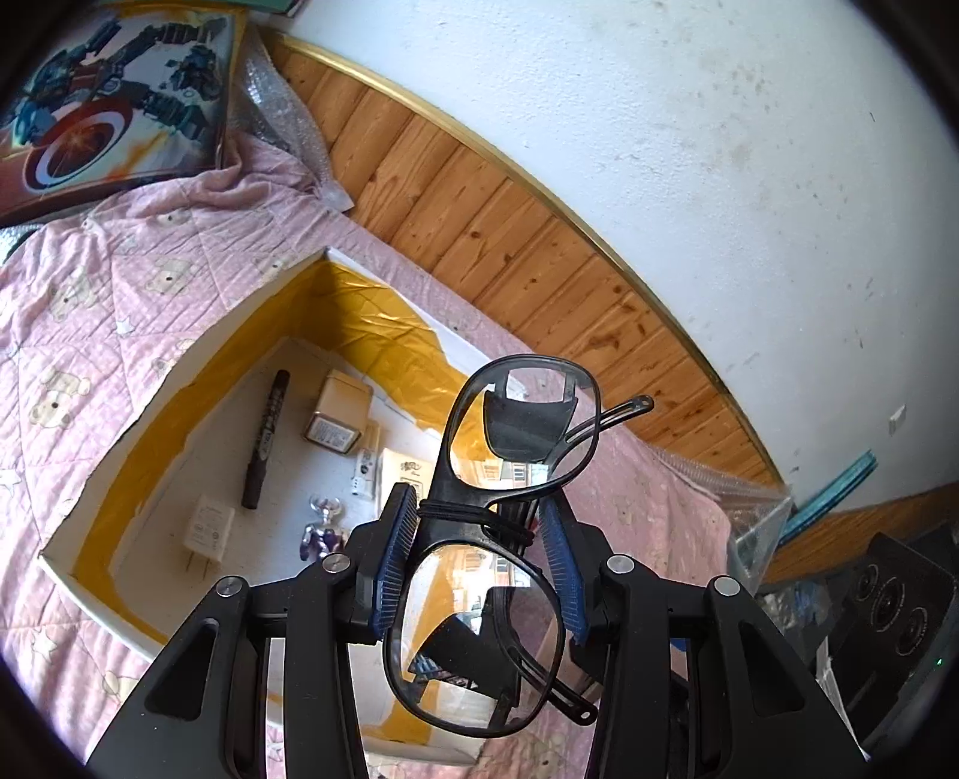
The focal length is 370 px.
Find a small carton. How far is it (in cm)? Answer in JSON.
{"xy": [336, 408], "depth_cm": 28.7}
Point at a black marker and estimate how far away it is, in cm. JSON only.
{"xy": [264, 437], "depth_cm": 26.0}
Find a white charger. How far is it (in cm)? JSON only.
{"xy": [207, 530], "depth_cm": 18.7}
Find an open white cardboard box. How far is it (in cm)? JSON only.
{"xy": [198, 353], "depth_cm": 16.7}
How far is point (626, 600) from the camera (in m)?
0.063
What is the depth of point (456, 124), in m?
0.441
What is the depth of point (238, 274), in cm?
33.6
